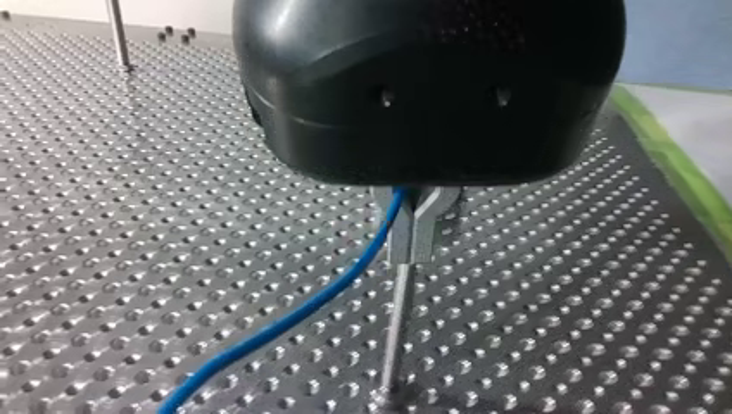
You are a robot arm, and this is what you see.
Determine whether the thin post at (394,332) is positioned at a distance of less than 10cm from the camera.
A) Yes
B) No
B

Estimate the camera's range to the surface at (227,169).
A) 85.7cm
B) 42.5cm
B

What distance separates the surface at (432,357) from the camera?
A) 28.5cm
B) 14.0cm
A

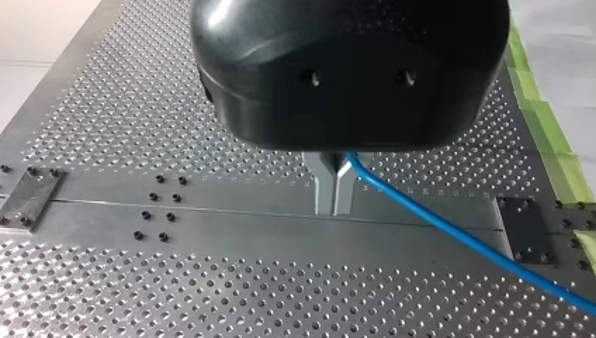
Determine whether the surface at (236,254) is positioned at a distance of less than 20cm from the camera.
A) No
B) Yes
A

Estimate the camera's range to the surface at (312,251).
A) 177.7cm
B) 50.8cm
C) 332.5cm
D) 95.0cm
B

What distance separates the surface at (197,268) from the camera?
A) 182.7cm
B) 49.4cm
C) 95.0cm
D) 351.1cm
B

